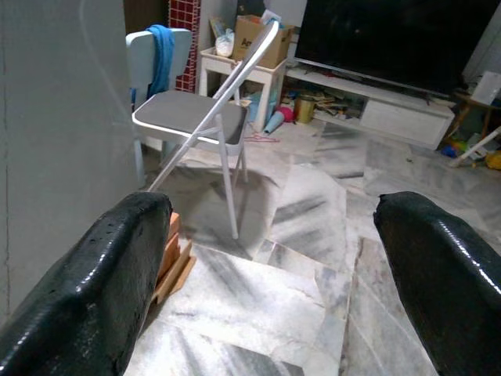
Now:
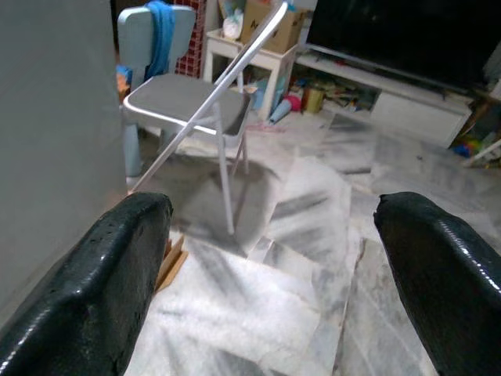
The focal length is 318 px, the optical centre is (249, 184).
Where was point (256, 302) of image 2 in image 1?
[264, 300]
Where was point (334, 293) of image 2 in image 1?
[337, 289]
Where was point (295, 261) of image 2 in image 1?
[298, 261]
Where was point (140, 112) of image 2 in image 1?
[147, 126]
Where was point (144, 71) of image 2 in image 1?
[147, 89]
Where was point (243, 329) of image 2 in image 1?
[253, 326]
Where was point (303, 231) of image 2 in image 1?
[303, 233]
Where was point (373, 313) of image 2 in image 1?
[374, 306]
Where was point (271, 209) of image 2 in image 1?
[271, 214]
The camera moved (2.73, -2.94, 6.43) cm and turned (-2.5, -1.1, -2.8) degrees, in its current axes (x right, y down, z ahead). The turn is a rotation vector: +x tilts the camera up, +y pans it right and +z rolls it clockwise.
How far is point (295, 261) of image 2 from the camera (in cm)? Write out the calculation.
Match in image 1: (298, 261)
Lens distortion: small
With the camera's turn undone = (298, 261) rotated by (2.5, 1.1, 2.8) degrees = (300, 249)
Disparity in y = 249 - 261 = -12 px
Pixels from centre = 249 - 184 = 65 px
Depth = (focal length × move down - pixels from centre × move ahead) / disparity = (318 × (-2.94) - 65 × 6.43) / (-12) = (-934.92 - 417.95) / (-12) = -1352.87 / (-12) = 112.7 cm
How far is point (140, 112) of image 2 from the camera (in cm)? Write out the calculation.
Match in image 1: (147, 126)
Lens distortion: small
With the camera's turn undone = (147, 126) rotated by (2.5, 1.1, 2.8) degrees = (156, 107)
Disparity in x = 156 - 140 = 16 px
Pixels from centre = 156 - 249 = -93 px
Depth = (focal length × move right - pixels from centre × move ahead) / disparity = (318 × 2.73 - (-93) × 6.43) / 16 = (868.14 - (-597.99)) / 16 = 1466.13 / 16 = 91.6 cm
